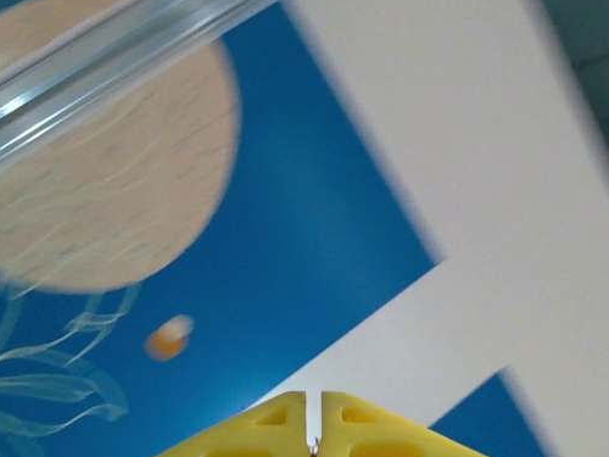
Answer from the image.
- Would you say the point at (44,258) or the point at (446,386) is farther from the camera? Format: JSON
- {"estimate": "point at (446,386)"}
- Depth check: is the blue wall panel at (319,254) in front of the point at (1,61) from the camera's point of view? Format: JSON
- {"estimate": false}
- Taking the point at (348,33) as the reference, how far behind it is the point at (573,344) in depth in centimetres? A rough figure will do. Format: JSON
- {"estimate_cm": 8}
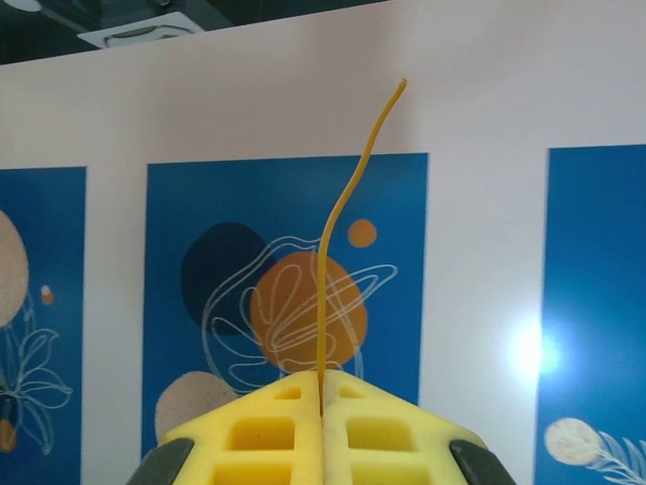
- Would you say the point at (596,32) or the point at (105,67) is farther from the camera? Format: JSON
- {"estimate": "point at (105,67)"}
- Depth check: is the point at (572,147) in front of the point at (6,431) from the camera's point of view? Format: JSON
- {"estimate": true}
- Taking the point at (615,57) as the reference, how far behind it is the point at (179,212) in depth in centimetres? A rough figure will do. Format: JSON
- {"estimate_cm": 18}
